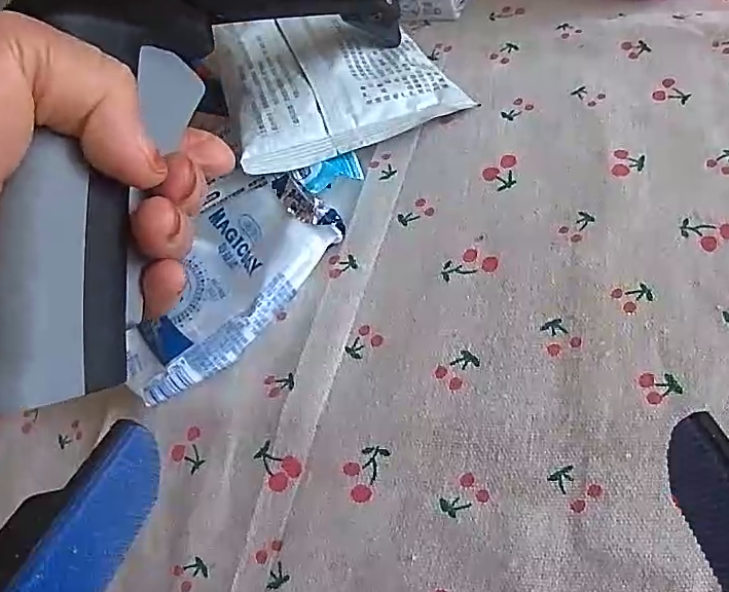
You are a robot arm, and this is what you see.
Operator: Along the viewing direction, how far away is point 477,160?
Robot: 23.2 centimetres
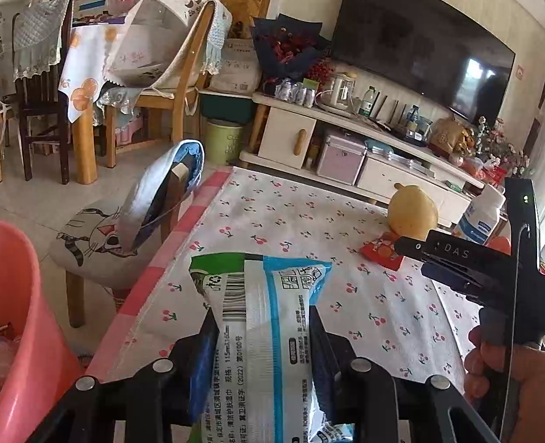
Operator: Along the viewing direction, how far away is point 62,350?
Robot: 13.5 centimetres
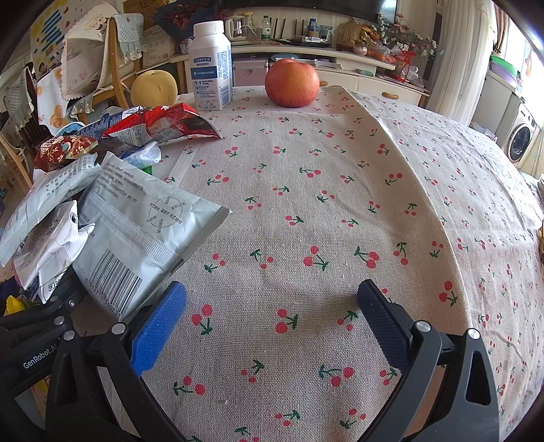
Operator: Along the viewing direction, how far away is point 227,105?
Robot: 27.1 centimetres
